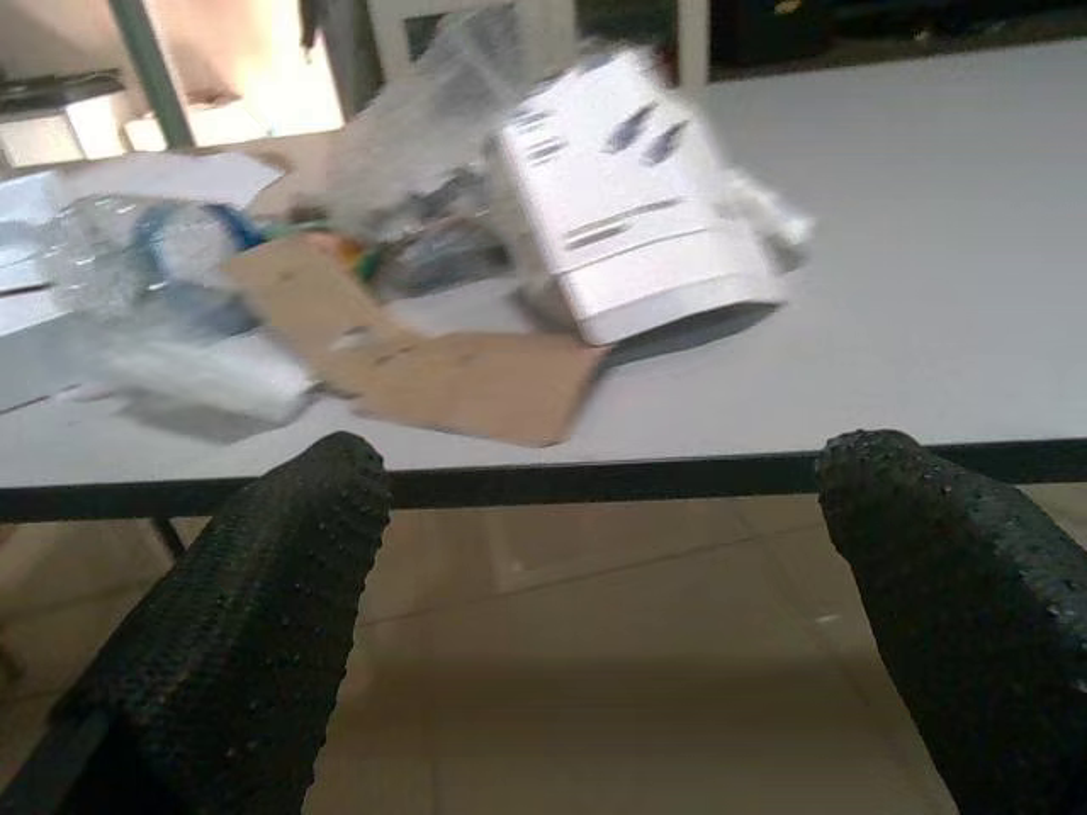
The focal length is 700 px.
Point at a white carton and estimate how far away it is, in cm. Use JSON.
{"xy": [617, 219], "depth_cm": 26.1}
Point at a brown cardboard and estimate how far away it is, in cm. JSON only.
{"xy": [500, 386], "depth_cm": 24.5}
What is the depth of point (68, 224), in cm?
26.0
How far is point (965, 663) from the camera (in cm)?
6.9
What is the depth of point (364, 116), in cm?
32.3
